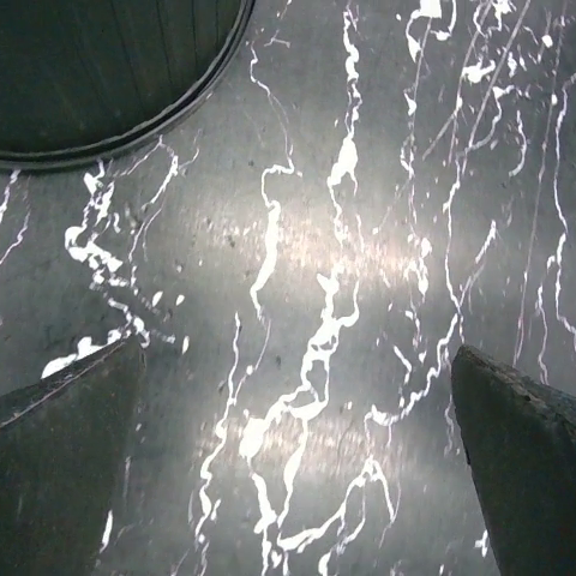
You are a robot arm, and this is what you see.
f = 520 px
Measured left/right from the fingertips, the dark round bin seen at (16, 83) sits 104 millimetres left.
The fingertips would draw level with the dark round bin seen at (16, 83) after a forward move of 100 millimetres.
